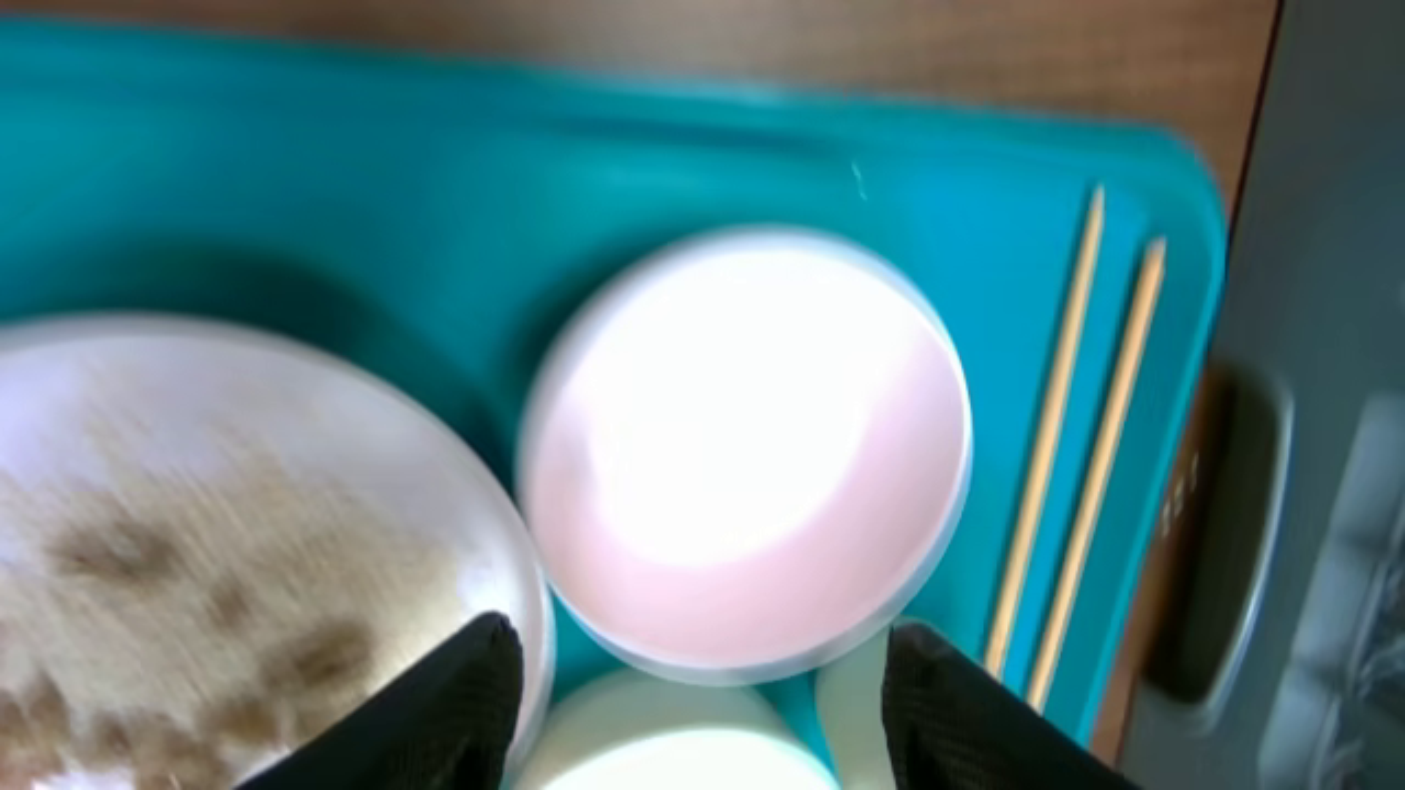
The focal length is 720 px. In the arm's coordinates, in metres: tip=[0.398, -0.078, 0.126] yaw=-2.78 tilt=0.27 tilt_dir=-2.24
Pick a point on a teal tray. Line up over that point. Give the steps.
Teal tray: at (383, 205)
Going straight down, the gripper lands at: (605, 385)
Error right in the image ≈ -0.056 m
Error up in the image ≈ 0.050 m
Image right, in the arm's axes = (cos(yaw), sin(yaw)) = (cos(-2.78), sin(-2.78)) = (-0.935, -0.354)
Image up, in the arm's axes = (-sin(yaw), cos(yaw)) = (0.354, -0.935)
Move = error right × image right + error up × image up = -0.056 × (-0.935, -0.354) + 0.050 × (0.354, -0.935) = (0.070, -0.027) m
New position = tip + move = (0.398, -0.078) + (0.070, -0.027) = (0.468, -0.105) m
Distance to move = √(0.070² + (-0.027)²) = 0.075 m
Lined up before moving (within 0.02 m)? 0.075 ≥ 0.02, so no
